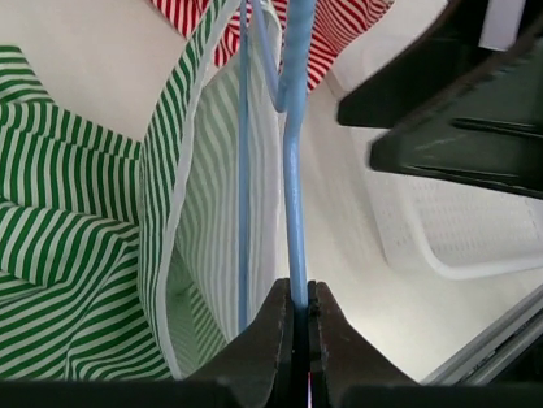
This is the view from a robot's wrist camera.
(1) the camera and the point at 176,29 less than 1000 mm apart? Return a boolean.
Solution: True
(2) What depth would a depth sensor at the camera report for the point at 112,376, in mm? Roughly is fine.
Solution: 381 mm
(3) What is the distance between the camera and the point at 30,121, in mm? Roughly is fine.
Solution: 431 mm
